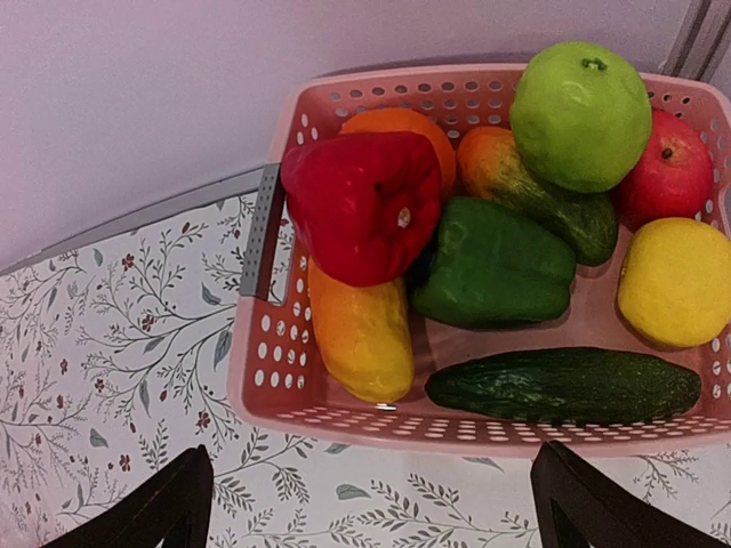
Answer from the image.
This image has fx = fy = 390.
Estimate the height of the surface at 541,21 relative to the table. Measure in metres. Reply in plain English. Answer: It's 0.078 meters up.
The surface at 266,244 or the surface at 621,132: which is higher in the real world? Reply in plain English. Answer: It's the surface at 621,132.
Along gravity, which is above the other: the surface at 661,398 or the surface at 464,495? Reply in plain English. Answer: It's the surface at 661,398.
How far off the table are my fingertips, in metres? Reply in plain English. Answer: The tips are 0.149 meters up.
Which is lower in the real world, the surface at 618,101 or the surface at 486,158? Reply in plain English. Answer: It's the surface at 486,158.
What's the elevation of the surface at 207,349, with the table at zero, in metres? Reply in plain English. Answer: It's 0.000 meters up.
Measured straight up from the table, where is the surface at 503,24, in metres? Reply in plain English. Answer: Its height is 0.079 meters.
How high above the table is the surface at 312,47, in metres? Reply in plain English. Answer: Its height is 0.096 meters.
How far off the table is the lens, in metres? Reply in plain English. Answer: It's 0.251 meters up.
